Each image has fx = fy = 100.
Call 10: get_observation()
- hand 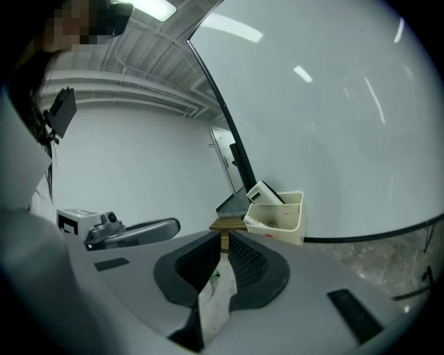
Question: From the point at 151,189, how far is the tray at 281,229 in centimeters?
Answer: 159.7 cm

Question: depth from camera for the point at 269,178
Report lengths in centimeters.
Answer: 25.7 cm

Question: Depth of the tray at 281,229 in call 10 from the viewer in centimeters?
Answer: 16.4 cm

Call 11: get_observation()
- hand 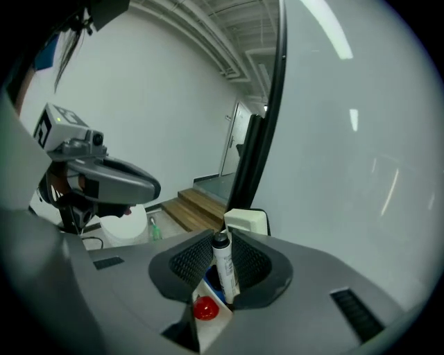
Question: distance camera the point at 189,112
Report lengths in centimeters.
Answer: 147.3 cm

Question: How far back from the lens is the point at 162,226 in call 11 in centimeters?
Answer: 124.1 cm

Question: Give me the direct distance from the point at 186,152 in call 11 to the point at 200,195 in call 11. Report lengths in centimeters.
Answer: 80.4 cm

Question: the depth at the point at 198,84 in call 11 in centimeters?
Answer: 138.2 cm

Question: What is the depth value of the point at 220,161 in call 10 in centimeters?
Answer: 282.2 cm

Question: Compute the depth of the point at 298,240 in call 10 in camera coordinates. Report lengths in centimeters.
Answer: 15.8 cm

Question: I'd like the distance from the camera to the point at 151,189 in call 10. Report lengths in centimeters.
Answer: 131.4 cm

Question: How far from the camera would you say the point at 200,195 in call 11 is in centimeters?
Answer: 183.1 cm

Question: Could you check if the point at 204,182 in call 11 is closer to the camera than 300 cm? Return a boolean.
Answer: True

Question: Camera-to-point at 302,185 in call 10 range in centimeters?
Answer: 20.5 cm

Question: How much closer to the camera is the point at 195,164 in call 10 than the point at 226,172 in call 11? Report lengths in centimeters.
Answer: 96.1 cm

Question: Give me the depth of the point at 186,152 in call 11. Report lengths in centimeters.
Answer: 172.0 cm

